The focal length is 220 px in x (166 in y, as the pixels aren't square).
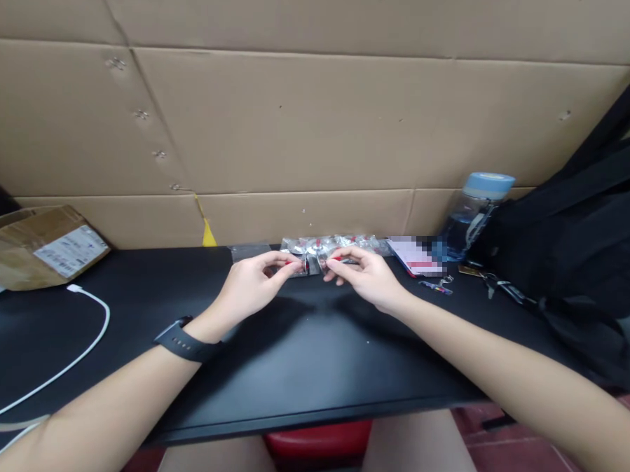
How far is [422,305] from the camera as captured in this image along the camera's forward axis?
10.74 inches

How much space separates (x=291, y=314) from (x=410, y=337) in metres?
0.19

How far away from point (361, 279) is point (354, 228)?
26.7 centimetres

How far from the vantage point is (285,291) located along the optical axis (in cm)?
40.8

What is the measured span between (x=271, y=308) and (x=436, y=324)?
0.813 ft

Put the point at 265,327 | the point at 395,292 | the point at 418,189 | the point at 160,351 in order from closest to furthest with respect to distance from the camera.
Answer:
the point at 160,351
the point at 395,292
the point at 265,327
the point at 418,189

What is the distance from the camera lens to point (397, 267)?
0.46m

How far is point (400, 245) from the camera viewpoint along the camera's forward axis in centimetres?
52.1

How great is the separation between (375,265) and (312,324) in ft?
0.51

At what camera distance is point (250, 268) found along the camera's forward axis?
0.940 ft

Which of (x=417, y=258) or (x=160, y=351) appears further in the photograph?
(x=417, y=258)

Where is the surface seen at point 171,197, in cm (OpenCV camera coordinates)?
(-28.3, -10.2, 45.3)

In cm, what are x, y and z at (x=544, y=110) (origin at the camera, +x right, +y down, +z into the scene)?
(43.0, -31.1, 37.3)

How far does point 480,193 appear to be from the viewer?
37.1cm

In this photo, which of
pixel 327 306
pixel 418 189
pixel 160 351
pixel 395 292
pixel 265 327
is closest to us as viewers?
pixel 160 351

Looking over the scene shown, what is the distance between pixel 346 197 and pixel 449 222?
235 millimetres

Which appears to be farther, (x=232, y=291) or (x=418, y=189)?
(x=418, y=189)

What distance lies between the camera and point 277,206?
1.603ft

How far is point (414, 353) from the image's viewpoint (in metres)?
0.30

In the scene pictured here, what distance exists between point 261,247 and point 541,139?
65.5 centimetres

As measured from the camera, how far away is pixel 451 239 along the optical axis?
476mm

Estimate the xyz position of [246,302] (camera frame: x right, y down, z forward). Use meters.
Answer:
(-0.082, 0.106, 0.275)

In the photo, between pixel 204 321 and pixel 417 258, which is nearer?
pixel 204 321
